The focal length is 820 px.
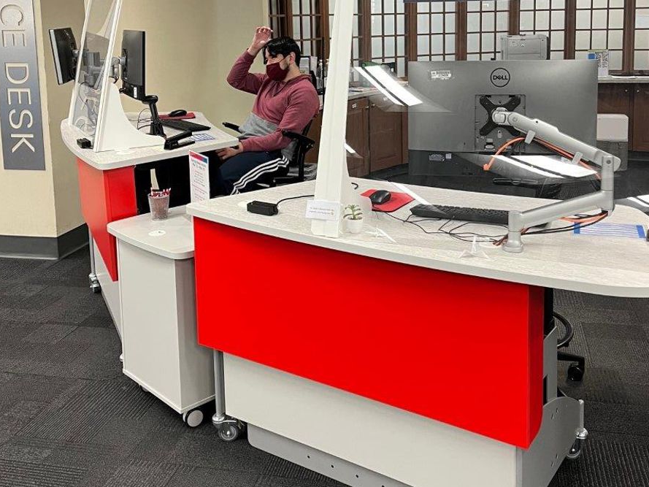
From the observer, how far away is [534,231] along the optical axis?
7.12ft

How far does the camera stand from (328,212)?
2.23m

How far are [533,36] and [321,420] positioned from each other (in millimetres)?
1272

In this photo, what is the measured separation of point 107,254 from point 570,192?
2.03 metres

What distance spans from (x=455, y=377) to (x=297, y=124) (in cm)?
260

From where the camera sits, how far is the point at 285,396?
2.60m

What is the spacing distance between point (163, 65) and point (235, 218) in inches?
154

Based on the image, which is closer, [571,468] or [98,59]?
[571,468]

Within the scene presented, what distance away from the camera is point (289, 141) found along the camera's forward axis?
450 cm

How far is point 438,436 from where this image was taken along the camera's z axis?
2.23 metres

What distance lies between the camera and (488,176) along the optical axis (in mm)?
2271

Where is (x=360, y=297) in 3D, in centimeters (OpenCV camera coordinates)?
(10, 15, 225)

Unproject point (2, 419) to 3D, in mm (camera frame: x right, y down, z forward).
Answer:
(-1182, 646, 3034)

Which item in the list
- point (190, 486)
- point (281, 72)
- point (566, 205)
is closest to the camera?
point (566, 205)

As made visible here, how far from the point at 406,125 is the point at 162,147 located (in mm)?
1820

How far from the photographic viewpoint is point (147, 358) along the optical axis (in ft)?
9.86

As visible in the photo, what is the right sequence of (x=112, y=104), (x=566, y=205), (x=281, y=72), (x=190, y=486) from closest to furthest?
(x=566, y=205) → (x=190, y=486) → (x=112, y=104) → (x=281, y=72)

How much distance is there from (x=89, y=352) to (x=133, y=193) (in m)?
0.77

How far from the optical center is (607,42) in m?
5.16

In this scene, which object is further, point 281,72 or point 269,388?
point 281,72

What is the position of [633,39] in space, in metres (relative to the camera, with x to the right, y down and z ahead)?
(2.28, -1.51, 6.04)

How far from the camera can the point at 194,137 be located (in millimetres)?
4112

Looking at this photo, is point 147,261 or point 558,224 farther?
point 147,261
